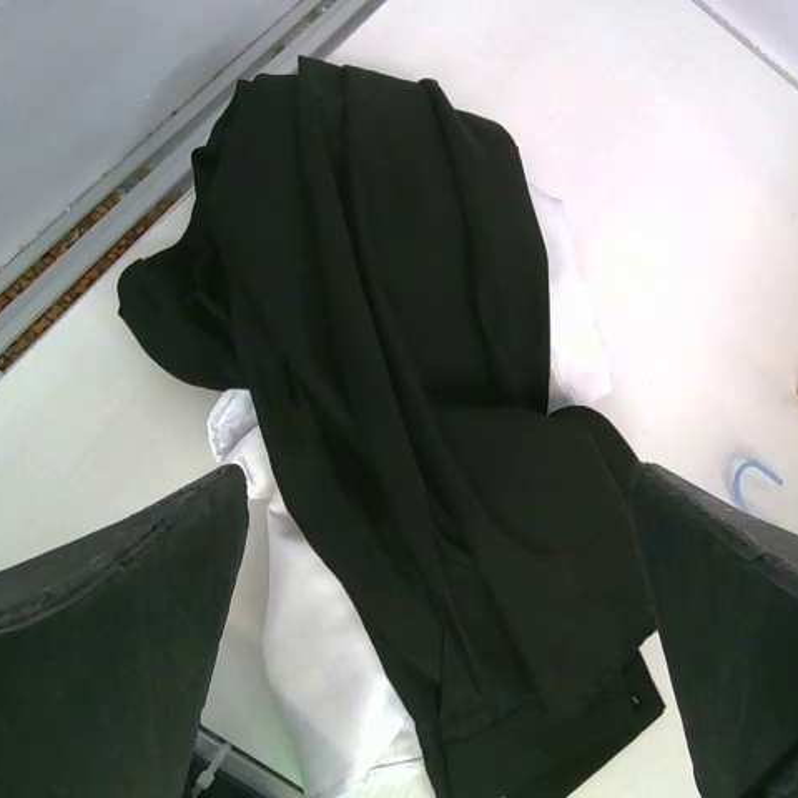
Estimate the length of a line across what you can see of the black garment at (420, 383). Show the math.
Physical span ≈ 44.8 cm
Edge pixels: (233, 100), (644, 723)
Span in pixels = √((644 - 233)² + (723 - 100)²) = 746 px
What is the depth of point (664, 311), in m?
0.493
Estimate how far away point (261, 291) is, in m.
0.325
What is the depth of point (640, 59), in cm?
56.0
